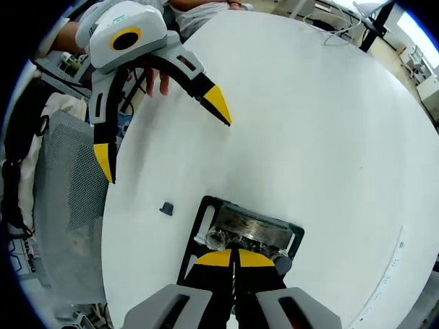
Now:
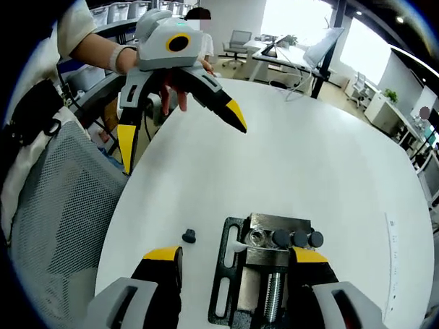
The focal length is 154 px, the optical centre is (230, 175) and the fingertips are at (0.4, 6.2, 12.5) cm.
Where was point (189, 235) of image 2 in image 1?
[166, 209]
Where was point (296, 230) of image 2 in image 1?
[269, 240]
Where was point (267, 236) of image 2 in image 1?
[231, 239]
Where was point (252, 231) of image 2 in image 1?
[213, 231]
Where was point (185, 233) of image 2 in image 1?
[162, 207]
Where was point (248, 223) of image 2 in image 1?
[217, 215]
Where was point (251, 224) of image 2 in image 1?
[216, 220]
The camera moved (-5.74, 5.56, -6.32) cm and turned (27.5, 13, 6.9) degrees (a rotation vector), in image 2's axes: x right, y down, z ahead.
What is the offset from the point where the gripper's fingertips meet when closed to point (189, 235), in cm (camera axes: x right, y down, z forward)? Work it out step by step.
Match in image 1: (166, 209)
Lens distortion: small
Without the rotation = (166, 209) rotated by (-27.5, -13, -6.9) degrees = (102, 335)
Parallax in y = 335 - 235 = 100 px
Pixels from centre = 335 - 175 = 160 px
Depth = (focal length · move down - pixels from centre · move ahead) / parallax = (154 · 5.56 - 160 · (-6.32)) / 100 = (856.24 - (-1011.2)) / 100 = 1867.44 / 100 = 18.7 cm
Right of the camera ≈ -5.5 cm
Down from the camera ≈ 7.9 cm
Offset = (right, down, depth) - fingertips = (-5.5, 7.9, 18.7) - (0.4, 6.2, 12.5) = (-5.9, 1.7, 6.2) cm
Would closing now pinch that exact spot? no
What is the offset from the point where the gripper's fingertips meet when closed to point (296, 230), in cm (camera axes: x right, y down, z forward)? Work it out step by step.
Match in image 1: (269, 240)
Lens distortion: large, but it mostly cancels out here
Without the rotation = (269, 240) rotated by (-27.5, -13, -6.9) degrees = (257, 348)
Parallax in y = 348 - 230 = 118 px
Pixels from centre = 348 - 175 = 173 px
Depth = (focal length · move down - pixels from centre · move ahead) / parallax = (154 · 5.56 - 173 · (-6.32)) / 118 = (856.24 - (-1093.36)) / 118 = 1949.6 / 118 = 16.5 cm
Right of the camera ≈ 8.0 cm
Down from the camera ≈ 6.6 cm
Offset = (right, down, depth) - fingertips = (8.0, 6.6, 16.5) - (0.4, 6.2, 12.5) = (7.6, 0.4, 4.0) cm
Would closing now pinch that exact spot? no
